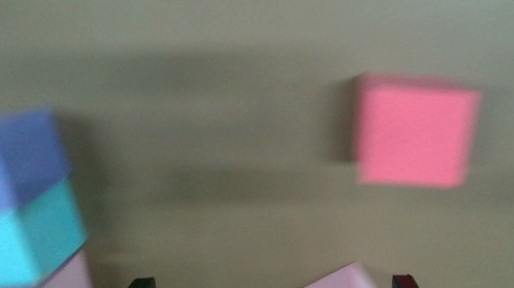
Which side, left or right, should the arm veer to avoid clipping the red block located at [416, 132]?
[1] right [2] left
2
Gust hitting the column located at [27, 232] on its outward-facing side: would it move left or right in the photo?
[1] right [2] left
1
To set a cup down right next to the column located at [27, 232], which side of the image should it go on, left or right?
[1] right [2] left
2
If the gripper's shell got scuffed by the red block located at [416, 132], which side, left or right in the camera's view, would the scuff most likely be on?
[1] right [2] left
1
